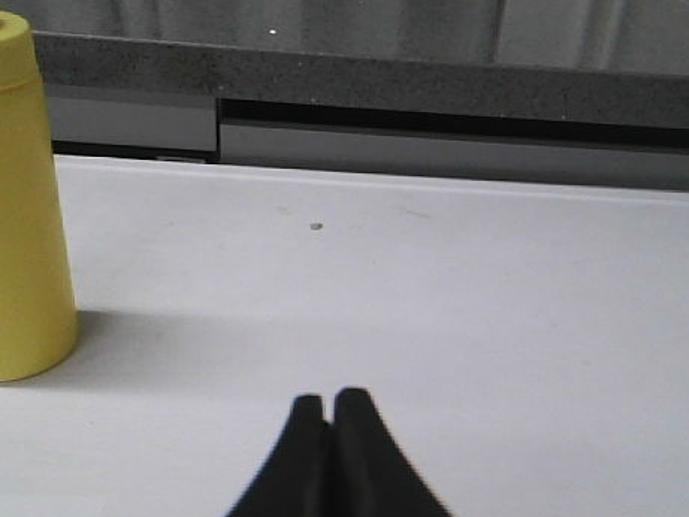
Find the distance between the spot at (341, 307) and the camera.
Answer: Approx. 42.6 centimetres
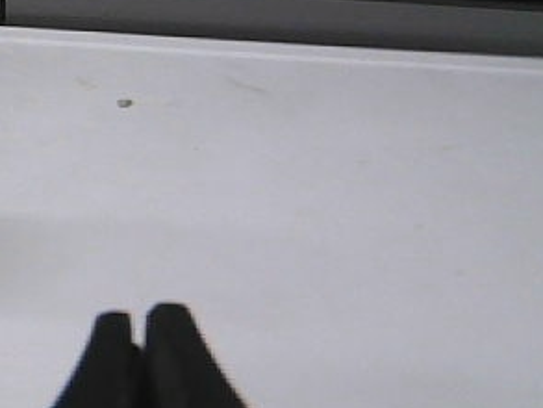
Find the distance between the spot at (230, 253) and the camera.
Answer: Approx. 40.1 centimetres
